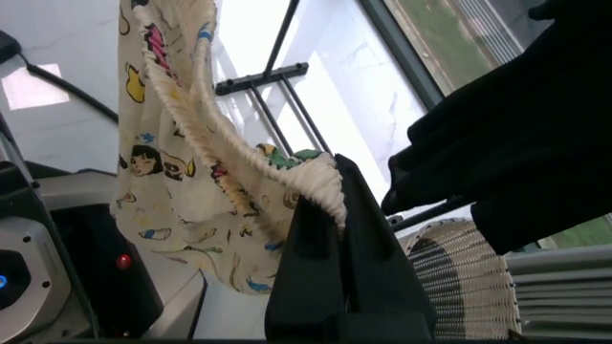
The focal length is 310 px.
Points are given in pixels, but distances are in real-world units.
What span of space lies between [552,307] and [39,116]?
1.670 metres

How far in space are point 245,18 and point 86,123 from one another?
734mm

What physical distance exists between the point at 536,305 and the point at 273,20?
148.2 cm

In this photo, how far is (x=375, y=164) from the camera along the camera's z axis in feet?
4.004

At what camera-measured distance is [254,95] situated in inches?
44.24

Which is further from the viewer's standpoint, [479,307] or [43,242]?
[479,307]

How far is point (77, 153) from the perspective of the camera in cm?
81.7

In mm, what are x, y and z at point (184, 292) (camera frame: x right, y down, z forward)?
(-269, 271, 687)

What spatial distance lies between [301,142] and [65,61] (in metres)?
0.765

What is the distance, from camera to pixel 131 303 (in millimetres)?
637

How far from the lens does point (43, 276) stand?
365 millimetres

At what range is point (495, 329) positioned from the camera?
26.76 inches

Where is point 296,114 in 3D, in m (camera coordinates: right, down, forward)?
(-0.028, -0.219, 1.175)

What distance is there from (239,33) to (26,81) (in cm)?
70.2

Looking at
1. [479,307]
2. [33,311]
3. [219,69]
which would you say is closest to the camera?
[33,311]

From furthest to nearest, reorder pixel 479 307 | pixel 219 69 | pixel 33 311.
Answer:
1. pixel 219 69
2. pixel 479 307
3. pixel 33 311

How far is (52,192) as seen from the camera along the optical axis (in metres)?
0.600

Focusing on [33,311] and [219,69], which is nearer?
[33,311]

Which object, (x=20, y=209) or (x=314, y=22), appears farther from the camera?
(x=314, y=22)

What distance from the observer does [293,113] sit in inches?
46.07

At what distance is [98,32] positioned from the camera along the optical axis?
38.53 inches

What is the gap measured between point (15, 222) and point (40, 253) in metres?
0.051

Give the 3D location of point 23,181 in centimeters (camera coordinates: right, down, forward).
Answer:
(-35.9, 1.2, 39.0)
